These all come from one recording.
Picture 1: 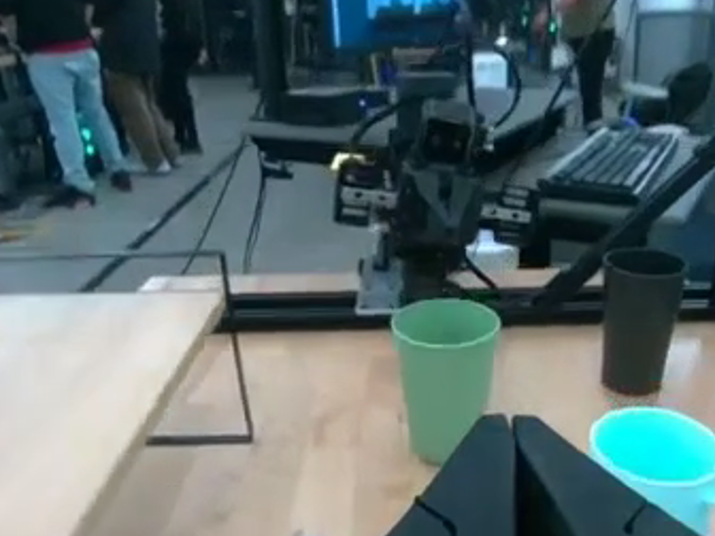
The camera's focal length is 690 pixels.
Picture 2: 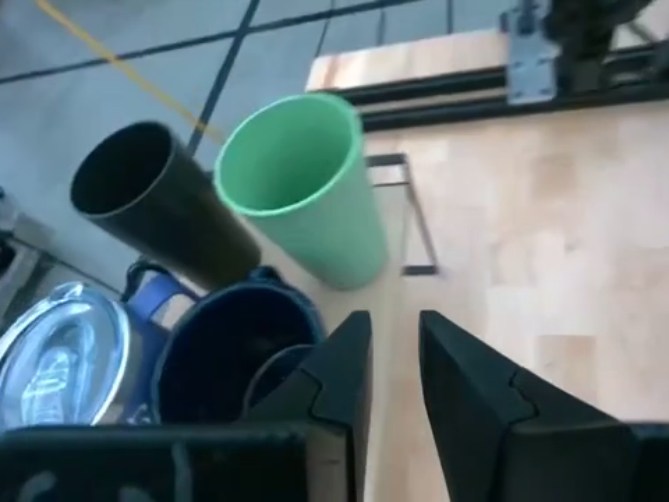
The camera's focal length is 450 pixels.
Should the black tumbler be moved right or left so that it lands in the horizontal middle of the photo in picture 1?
left
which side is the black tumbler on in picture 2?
left
